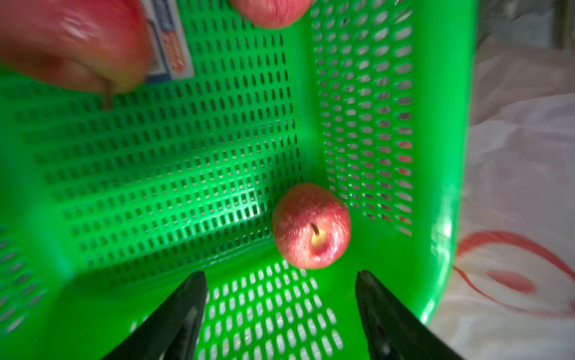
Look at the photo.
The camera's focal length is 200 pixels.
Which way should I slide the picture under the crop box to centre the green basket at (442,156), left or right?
Left.
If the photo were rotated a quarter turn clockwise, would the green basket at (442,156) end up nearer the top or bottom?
Bottom.
